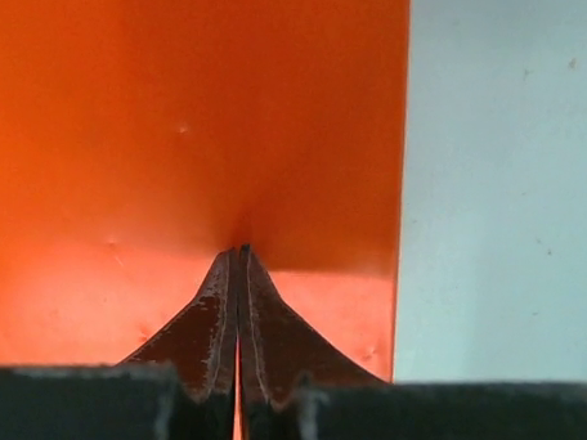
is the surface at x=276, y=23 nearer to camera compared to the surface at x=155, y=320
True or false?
True
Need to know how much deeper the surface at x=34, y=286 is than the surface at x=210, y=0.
0.022 m
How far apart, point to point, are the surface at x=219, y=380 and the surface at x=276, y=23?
0.096 m
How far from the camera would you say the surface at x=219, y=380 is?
0.074 m
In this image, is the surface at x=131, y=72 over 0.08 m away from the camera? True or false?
True
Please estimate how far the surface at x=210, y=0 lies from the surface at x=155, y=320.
0.091 m
